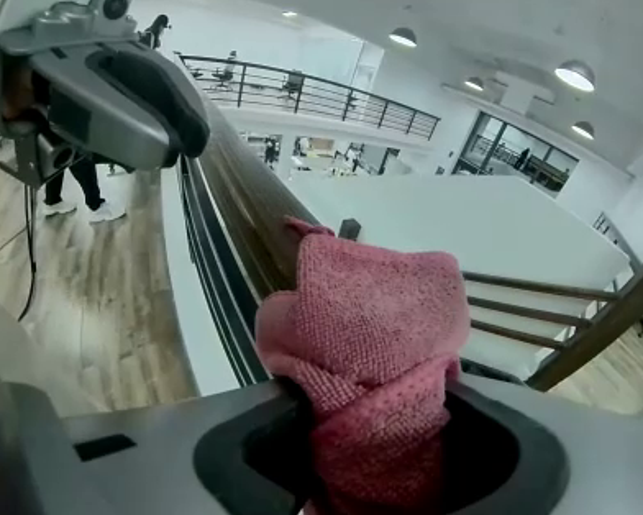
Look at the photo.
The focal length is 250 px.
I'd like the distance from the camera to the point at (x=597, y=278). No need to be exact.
Around 0.86 metres.

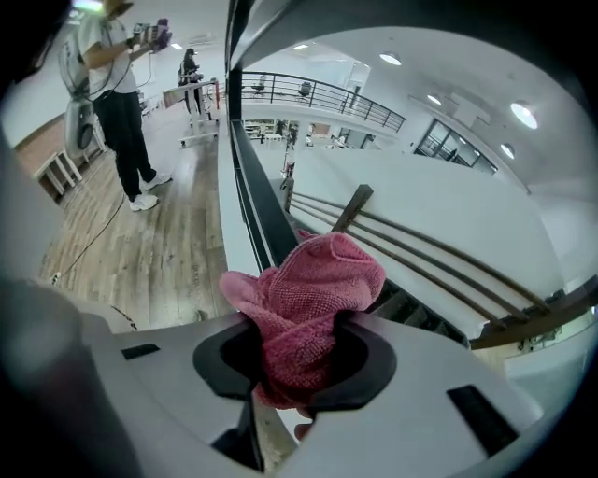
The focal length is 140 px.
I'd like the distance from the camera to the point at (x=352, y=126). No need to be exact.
Around 4.64 metres.

